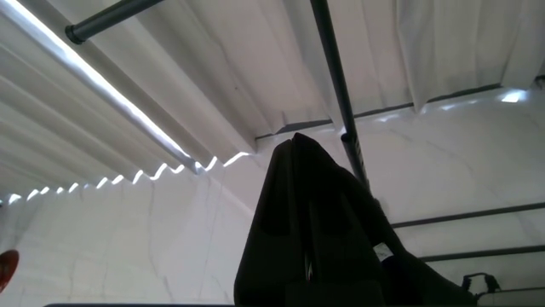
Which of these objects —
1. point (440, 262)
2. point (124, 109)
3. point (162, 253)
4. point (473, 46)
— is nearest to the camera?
point (440, 262)

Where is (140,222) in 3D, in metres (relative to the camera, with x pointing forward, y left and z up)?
(1.698, 0.801, -0.411)

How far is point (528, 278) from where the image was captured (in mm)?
894

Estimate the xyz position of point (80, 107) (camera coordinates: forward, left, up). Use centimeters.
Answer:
(140.3, 97.0, 24.1)

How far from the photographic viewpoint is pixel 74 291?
1.601m

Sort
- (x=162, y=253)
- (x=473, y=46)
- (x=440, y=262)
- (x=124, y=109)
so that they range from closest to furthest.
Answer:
(x=440, y=262) < (x=473, y=46) < (x=124, y=109) < (x=162, y=253)

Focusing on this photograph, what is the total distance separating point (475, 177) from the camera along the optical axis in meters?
1.114

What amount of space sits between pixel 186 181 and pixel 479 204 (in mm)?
1488

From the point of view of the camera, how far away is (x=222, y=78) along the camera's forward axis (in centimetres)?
130.8

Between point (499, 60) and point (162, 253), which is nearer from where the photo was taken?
point (499, 60)

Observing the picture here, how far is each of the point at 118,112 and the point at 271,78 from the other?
781 millimetres

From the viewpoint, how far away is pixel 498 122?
1.202m

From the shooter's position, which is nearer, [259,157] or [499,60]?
[499,60]

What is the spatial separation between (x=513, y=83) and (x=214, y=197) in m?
1.549

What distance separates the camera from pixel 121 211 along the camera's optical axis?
181.4 cm

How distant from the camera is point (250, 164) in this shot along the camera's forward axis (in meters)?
1.623

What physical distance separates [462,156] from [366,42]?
2.094ft

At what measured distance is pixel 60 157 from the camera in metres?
1.805

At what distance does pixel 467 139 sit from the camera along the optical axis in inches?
47.87

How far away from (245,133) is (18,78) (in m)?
1.092

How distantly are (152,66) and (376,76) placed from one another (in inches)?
39.73

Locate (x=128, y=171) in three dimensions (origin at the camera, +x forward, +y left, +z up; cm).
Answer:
(188.6, 97.1, -11.4)

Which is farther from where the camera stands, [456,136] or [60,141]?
[60,141]
